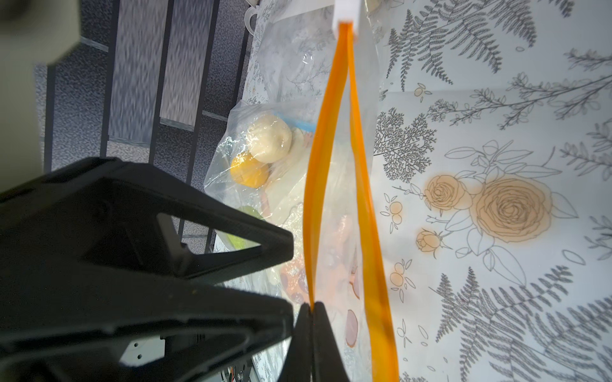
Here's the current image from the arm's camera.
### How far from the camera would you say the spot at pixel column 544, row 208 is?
12.8 centimeters.

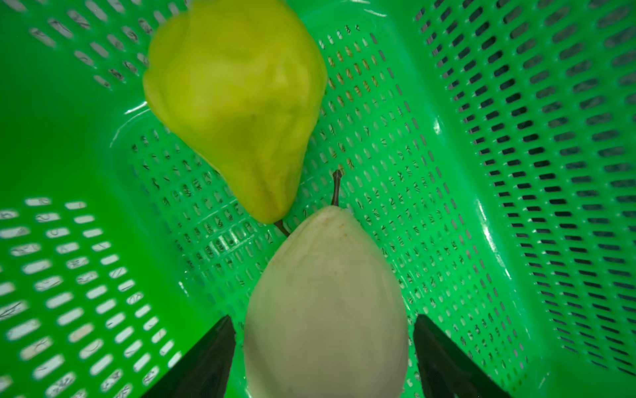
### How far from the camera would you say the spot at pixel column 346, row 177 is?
16.4 centimeters.

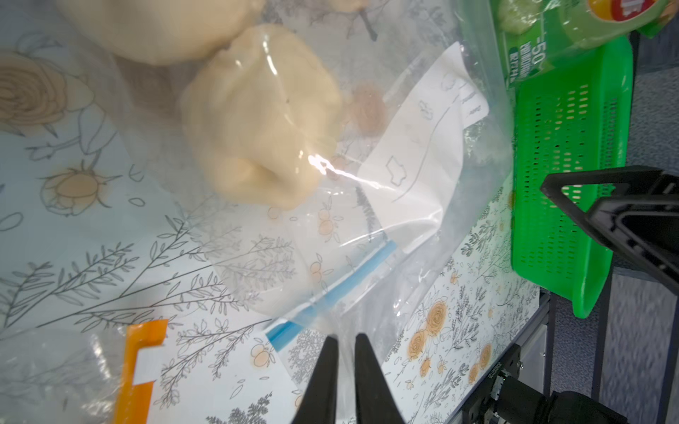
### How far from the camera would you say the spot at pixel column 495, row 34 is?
23.5 centimeters.

